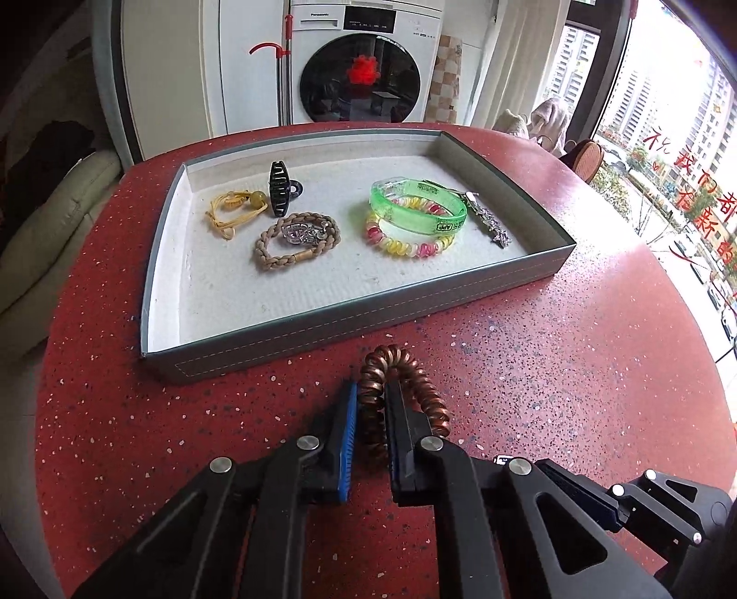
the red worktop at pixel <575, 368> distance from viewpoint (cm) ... 16
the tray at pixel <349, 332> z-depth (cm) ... 14
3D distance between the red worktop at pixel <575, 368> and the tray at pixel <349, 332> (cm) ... 15
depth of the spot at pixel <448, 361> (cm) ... 15
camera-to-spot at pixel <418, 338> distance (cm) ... 16
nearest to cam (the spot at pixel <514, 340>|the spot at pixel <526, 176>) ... spot at pixel <514, 340>
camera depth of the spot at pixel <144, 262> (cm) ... 17
